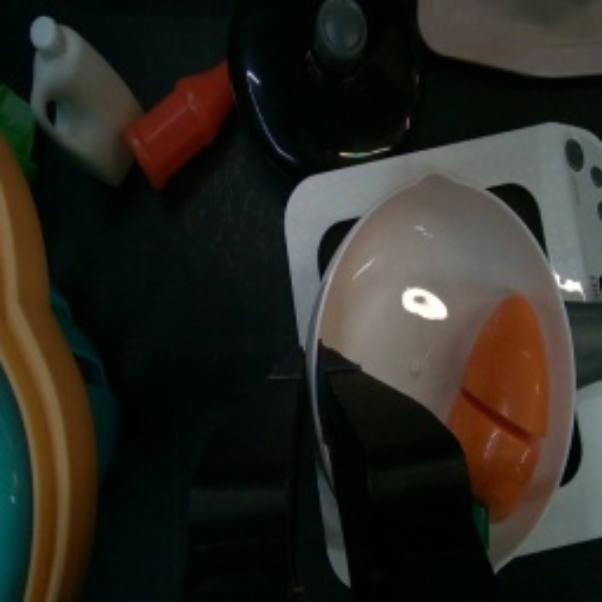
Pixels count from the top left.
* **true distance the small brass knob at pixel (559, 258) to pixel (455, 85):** Not in the image.
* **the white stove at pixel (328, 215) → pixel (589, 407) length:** 14.0 centimetres.
